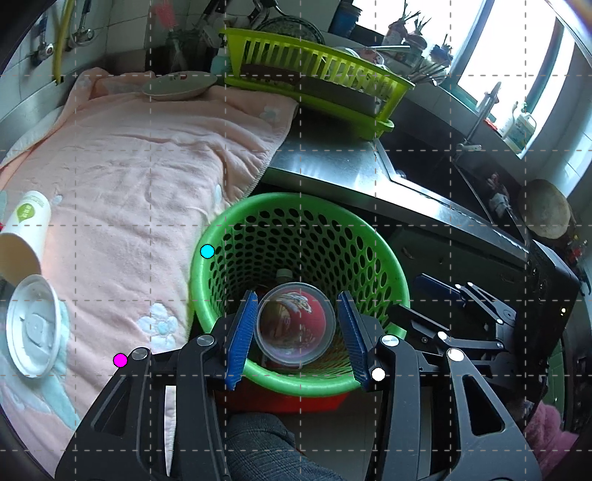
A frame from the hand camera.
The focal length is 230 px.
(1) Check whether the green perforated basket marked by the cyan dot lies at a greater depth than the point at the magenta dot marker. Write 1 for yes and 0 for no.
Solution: 1
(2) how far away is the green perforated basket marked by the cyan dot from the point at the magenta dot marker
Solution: 14.8 cm
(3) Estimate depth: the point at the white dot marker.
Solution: 6.2 cm
